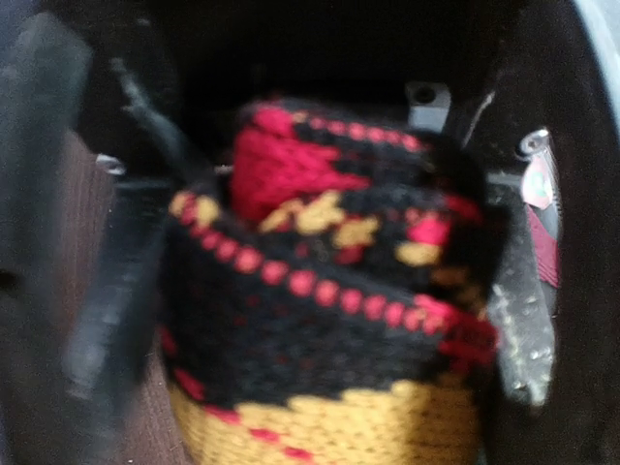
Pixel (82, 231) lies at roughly 34.0cm from the camera.
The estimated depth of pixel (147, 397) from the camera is 30.1cm.
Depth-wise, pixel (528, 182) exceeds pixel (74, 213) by 13.3cm.
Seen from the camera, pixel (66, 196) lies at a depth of 34.6cm.
